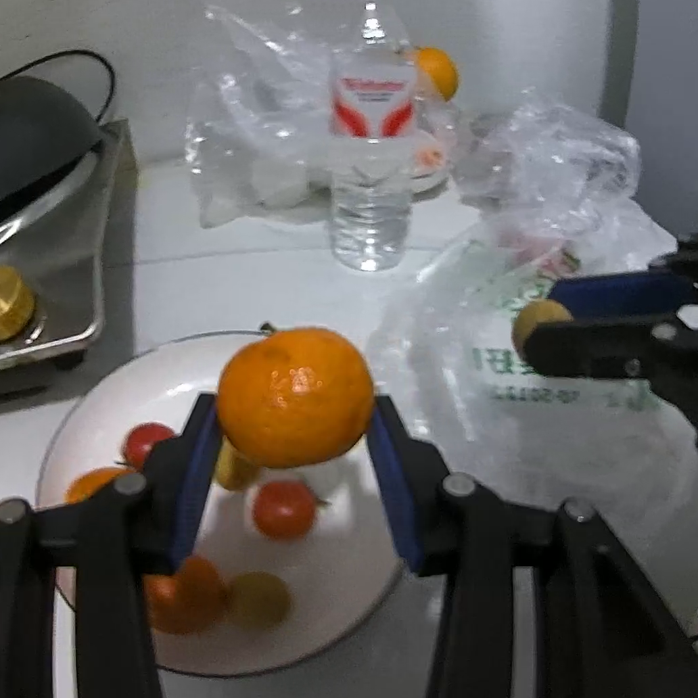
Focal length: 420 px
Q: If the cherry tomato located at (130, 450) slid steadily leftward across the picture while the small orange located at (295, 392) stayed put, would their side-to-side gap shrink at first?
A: no
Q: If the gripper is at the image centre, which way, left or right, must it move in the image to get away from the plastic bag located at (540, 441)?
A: left
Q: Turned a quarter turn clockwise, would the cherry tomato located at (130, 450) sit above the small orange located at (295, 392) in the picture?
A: yes
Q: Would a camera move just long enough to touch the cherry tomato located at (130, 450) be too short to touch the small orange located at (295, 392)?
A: no
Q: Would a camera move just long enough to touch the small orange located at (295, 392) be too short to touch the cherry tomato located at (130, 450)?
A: yes
